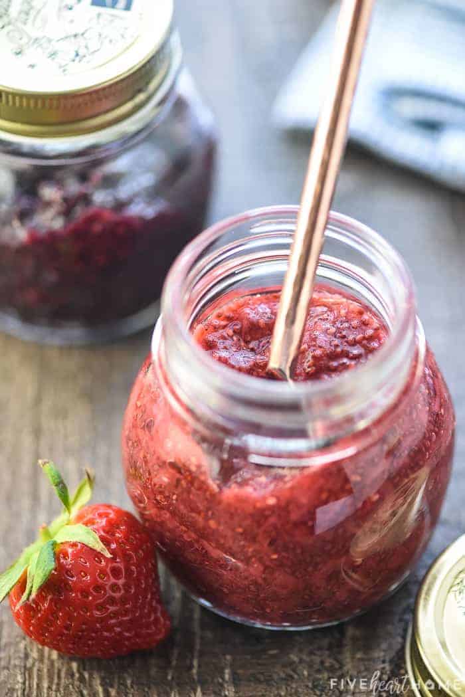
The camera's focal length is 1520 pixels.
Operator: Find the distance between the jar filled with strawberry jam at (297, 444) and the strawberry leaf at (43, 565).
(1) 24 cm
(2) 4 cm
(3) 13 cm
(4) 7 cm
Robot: 4
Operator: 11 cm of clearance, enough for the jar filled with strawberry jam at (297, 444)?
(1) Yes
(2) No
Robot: 1
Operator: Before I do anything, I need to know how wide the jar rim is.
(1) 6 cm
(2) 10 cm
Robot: 1
